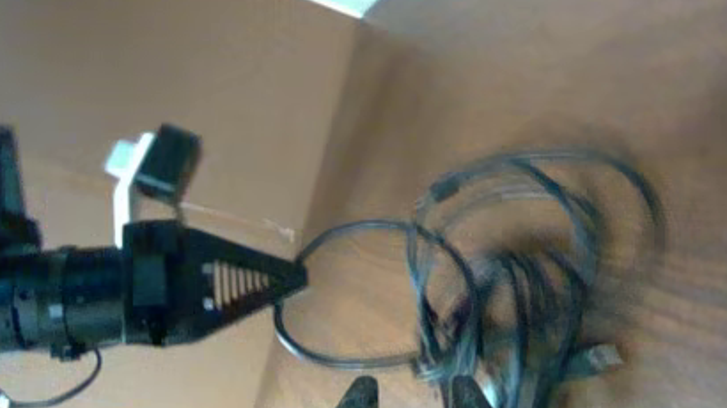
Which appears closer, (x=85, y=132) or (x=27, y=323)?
(x=27, y=323)

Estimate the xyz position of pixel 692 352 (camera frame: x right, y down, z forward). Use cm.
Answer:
(13.8, 6.2, 22.9)

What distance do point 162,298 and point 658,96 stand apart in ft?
0.931

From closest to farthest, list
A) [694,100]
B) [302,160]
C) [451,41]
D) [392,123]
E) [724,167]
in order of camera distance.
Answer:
[724,167], [694,100], [451,41], [392,123], [302,160]

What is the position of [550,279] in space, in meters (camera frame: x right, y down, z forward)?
(0.110, 0.044, 0.329)

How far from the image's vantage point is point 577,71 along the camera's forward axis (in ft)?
1.193

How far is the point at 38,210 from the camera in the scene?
3.064 feet

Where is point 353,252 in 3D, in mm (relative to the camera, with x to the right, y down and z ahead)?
(-10, 59, 707)

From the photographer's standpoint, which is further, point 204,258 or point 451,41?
point 451,41

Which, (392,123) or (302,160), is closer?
(392,123)

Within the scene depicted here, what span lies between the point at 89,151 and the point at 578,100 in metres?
0.829

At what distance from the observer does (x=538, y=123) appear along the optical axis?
0.391m

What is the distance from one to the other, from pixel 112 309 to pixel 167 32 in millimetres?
779

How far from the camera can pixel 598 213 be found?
308 mm

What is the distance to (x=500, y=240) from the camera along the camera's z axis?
39.4cm

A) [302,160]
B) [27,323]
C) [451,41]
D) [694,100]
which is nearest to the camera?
[694,100]

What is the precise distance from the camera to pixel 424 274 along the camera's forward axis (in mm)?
487

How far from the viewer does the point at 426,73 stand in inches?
24.93

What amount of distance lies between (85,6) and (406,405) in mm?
835

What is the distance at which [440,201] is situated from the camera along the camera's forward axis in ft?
1.668

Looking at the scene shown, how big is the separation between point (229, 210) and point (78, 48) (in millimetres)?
346

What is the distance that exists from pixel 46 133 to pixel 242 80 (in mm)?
313

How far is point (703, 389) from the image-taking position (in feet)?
0.722
